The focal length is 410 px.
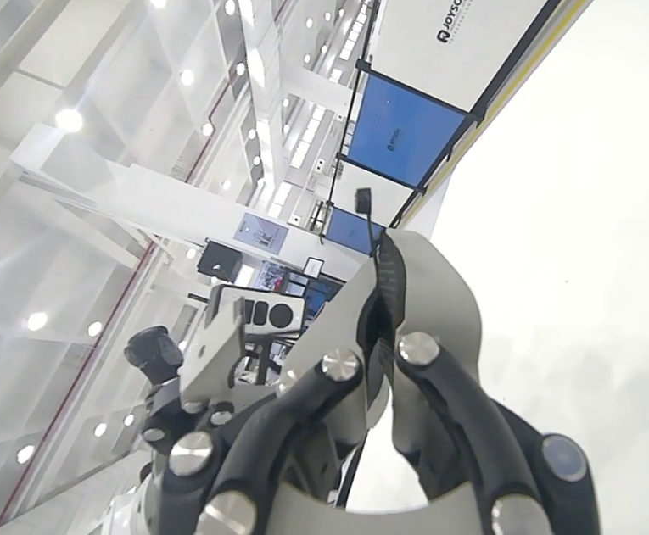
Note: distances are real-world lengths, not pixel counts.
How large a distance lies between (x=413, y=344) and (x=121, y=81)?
5.81m

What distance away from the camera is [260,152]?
21.830 ft

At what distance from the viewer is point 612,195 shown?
0.21 meters

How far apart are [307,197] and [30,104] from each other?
11.180ft

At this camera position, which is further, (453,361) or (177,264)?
(177,264)

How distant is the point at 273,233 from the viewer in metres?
4.78

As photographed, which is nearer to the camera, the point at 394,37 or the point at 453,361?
the point at 453,361

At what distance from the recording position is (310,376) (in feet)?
0.28

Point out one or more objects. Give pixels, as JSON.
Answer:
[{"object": "zip tie", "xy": [364, 201]}]

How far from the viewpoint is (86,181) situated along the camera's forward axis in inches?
177.46

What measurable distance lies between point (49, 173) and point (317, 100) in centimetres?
374.8

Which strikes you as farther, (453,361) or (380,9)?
(380,9)

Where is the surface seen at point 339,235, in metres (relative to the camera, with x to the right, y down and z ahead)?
(0.306, -0.441, 5.045)

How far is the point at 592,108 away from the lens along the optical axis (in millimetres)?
261

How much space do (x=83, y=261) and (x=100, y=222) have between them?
557 mm

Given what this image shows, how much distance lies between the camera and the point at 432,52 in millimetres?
2530

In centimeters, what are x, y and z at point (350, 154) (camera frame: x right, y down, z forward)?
(35.3, -119.5, 399.2)

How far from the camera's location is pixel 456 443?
6.9 cm
